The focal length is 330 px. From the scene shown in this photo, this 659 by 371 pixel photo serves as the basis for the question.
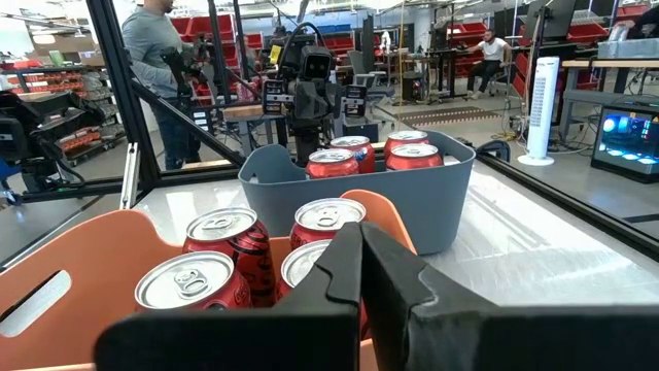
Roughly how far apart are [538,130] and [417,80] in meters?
1.739

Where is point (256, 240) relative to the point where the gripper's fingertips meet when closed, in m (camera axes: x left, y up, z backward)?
(0.064, -0.021, -0.138)

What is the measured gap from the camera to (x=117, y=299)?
321 mm

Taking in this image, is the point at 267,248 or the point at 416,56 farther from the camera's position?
the point at 416,56

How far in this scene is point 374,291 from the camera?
8.3 cm

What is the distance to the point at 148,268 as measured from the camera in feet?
1.092

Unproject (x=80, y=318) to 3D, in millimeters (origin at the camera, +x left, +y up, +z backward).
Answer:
(213, -113, -284)

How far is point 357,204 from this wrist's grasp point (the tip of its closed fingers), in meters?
0.142

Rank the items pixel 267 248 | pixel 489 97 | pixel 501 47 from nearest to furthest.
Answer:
pixel 267 248, pixel 501 47, pixel 489 97

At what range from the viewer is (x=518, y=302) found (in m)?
0.314

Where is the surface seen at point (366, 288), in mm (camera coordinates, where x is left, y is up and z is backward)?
(-10, -27, -90)

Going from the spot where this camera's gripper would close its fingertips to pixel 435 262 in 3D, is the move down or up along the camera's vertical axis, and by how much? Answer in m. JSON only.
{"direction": "down", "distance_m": 0.067}

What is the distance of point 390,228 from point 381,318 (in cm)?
17.0

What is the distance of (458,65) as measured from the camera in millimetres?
4350

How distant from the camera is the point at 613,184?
8.279 feet

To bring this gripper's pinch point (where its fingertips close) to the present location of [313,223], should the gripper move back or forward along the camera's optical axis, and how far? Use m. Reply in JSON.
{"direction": "forward", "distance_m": 0.125}

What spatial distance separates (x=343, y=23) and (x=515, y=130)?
86.73 inches

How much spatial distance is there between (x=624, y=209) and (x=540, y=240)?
2.450 meters

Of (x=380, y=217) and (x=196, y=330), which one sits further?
(x=380, y=217)

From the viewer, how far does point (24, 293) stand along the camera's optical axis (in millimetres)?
242

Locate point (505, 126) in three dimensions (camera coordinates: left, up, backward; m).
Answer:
(-1.950, 0.670, -3.684)

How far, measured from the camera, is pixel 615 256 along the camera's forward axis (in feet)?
1.190

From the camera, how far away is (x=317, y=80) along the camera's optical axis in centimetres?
54.6

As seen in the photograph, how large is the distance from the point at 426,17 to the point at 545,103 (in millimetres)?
2019

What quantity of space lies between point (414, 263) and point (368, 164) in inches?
14.29

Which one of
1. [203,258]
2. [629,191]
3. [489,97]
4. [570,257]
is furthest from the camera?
[489,97]
